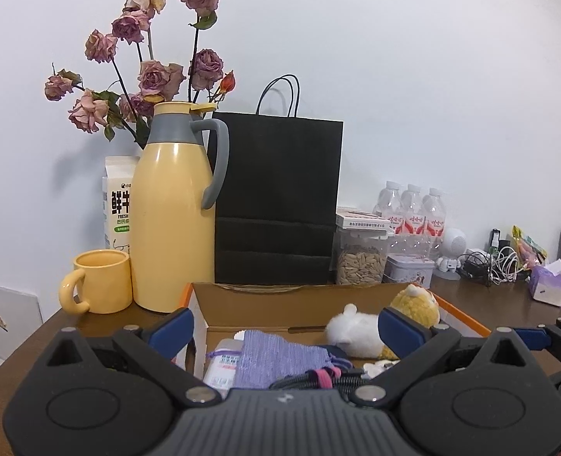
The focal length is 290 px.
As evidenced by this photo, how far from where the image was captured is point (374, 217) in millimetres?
538

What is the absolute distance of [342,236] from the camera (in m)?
0.552

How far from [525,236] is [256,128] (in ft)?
2.977

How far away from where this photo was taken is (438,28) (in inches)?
23.58

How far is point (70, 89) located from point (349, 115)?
2.027 feet

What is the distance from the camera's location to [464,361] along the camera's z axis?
0.076m

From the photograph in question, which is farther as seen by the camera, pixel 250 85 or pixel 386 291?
pixel 250 85

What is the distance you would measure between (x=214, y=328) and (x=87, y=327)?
18.7 centimetres

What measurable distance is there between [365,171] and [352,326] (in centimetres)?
44.9

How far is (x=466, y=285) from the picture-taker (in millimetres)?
615

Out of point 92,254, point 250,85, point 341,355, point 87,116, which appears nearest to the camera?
point 341,355

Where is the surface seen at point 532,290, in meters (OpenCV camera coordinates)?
(0.649, 0.155, 0.520)

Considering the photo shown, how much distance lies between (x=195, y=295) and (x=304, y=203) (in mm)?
279

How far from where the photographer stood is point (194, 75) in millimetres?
421

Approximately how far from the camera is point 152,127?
38.8 centimetres

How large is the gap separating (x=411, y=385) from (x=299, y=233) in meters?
0.493

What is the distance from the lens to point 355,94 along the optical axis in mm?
624

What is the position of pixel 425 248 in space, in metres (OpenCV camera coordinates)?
(0.357, 0.050, 0.653)

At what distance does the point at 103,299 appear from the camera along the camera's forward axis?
0.361 m

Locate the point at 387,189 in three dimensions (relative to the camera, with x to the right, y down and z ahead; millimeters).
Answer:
(255, -92, 657)

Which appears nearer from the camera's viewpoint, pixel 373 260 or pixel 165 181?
pixel 165 181

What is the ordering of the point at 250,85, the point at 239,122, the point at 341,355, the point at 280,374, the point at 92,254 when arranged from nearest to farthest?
the point at 280,374
the point at 341,355
the point at 92,254
the point at 239,122
the point at 250,85

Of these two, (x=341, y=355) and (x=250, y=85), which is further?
(x=250, y=85)
